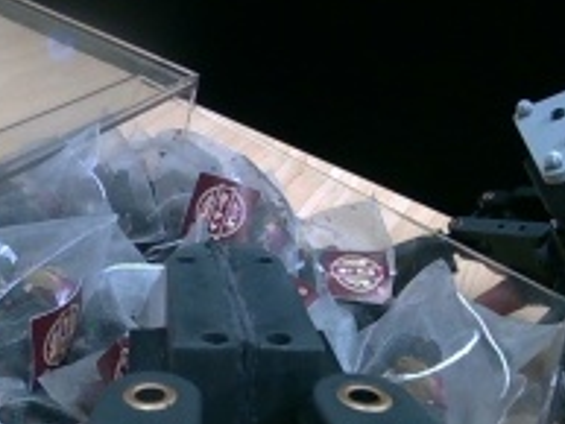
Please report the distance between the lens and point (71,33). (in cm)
Looks like 24.2 centimetres.

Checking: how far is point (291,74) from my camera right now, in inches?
About 35.7 inches.

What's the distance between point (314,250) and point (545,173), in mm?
It comes to 88 millimetres.

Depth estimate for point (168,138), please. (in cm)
19.8 centimetres.

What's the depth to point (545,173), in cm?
Its depth is about 23.8 centimetres.

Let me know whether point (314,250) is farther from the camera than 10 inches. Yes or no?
no

